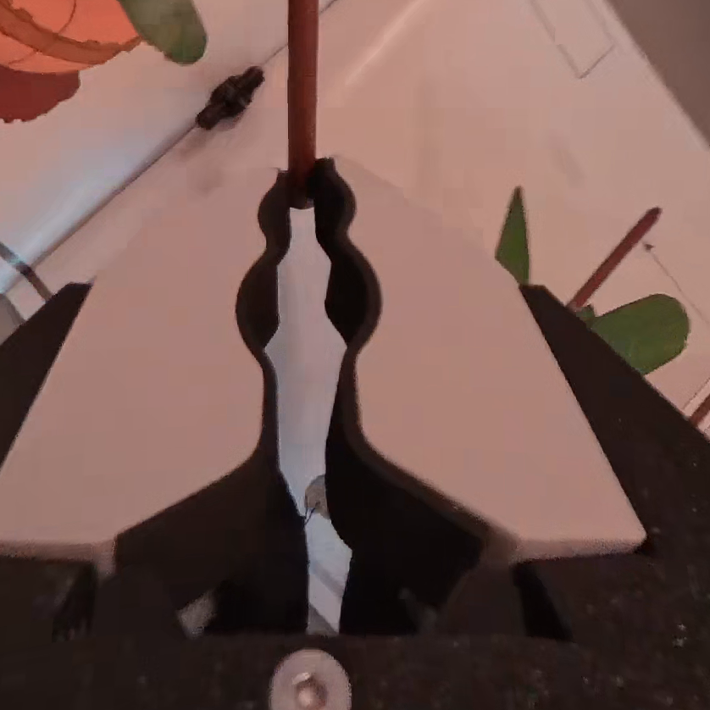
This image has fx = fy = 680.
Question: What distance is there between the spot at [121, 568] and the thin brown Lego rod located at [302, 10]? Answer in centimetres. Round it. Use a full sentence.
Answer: The straight-line distance between the spot at [121, 568] and the thin brown Lego rod located at [302, 10] is 9 cm.

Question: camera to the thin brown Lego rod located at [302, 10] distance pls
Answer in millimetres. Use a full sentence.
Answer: The thin brown Lego rod located at [302, 10] has a depth from the camera of 111 mm.

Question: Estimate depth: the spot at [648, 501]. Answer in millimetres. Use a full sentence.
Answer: The camera is separated from the spot at [648, 501] by 73 mm.

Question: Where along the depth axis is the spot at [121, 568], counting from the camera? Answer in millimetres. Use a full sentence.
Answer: The z-distance from the camera to the spot at [121, 568] is 66 mm.

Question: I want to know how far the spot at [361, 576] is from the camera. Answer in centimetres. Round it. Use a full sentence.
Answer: The camera is separated from the spot at [361, 576] by 19 cm.

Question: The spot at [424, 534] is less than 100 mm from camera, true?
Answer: Yes

